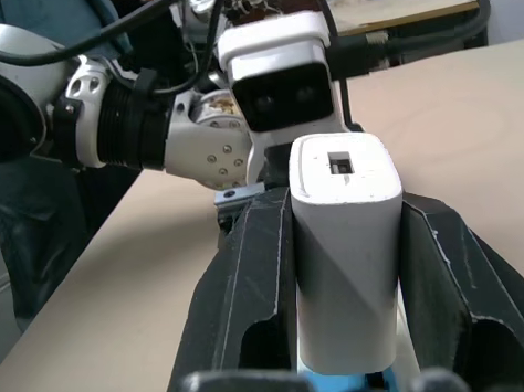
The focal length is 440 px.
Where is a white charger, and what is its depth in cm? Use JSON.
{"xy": [343, 228], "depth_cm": 8.3}
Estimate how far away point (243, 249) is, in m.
0.071
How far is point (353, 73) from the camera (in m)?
0.197
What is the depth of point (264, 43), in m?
0.182
